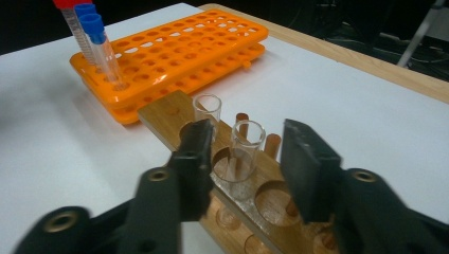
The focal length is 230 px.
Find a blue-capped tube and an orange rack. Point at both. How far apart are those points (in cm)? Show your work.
Blue-capped tube: pixel (91, 21), depth ≈ 17.6 cm
Orange rack: pixel (175, 56), depth ≈ 27.7 cm
Offset across the image ≈ 4.4 cm
Depth offset = 27.7 - 17.6 = 10.1 cm
Straight-line distance = √(offset across the image² + depth offset²) = √(4.4² + 10.1²) = 11.0 cm
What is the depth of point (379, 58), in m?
1.59
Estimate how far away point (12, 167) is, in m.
0.22
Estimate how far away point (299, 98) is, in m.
0.29
